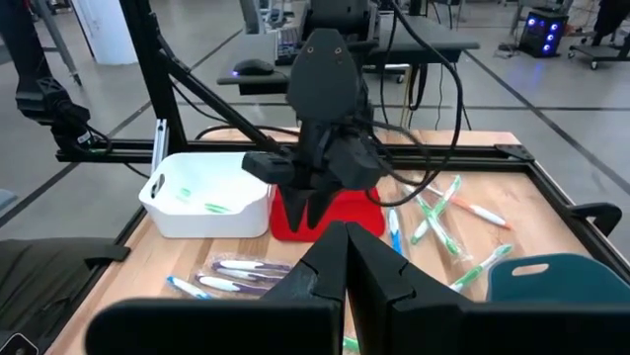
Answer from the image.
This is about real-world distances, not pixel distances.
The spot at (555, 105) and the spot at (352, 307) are 368.0 centimeters apart.
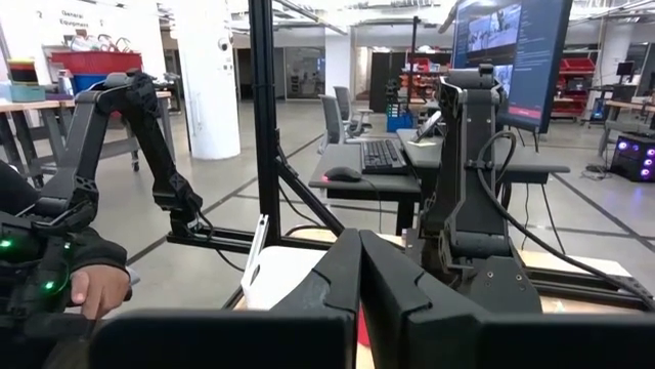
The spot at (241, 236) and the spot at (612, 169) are 508.6 centimeters apart.
